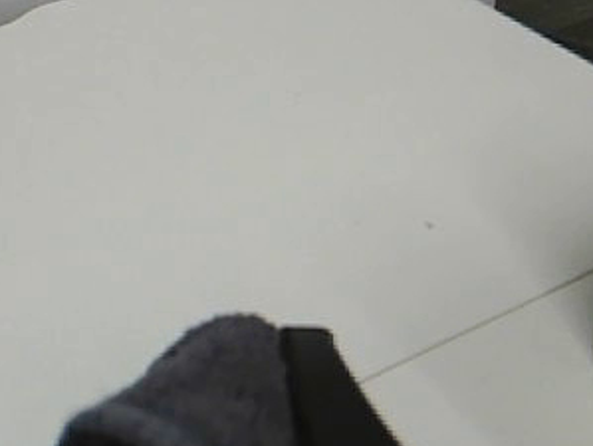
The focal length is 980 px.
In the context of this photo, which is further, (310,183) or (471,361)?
(310,183)

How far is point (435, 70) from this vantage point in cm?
90.2

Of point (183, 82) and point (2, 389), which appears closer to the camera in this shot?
point (2, 389)

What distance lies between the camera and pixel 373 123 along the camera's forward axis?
32.73 inches

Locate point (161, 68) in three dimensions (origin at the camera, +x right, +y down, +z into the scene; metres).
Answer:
(-0.127, -0.146, 0.911)

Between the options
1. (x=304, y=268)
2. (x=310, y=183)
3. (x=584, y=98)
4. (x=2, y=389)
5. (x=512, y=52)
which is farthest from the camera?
(x=512, y=52)

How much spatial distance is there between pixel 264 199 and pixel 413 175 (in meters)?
0.120

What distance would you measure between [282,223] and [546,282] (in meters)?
0.191

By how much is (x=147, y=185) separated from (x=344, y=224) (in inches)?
6.33

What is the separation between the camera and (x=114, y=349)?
63.0 cm

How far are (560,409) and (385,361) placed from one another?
10.5 centimetres

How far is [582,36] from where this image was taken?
2.395 m

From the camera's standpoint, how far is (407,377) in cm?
61.0

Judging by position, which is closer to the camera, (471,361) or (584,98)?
(471,361)

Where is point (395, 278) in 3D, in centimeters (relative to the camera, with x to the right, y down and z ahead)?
(6.8, 3.8, 68.0)

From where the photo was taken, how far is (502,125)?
82.6cm

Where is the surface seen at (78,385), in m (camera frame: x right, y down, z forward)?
(-0.134, 0.099, 0.606)

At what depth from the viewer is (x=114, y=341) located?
0.634 m

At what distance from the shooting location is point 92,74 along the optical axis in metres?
0.903

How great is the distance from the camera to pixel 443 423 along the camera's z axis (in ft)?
1.911

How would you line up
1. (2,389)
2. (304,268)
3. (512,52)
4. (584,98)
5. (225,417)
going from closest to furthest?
(225,417) < (2,389) < (304,268) < (584,98) < (512,52)

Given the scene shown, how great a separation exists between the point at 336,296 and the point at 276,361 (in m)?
0.561

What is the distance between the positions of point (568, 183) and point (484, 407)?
0.793ft
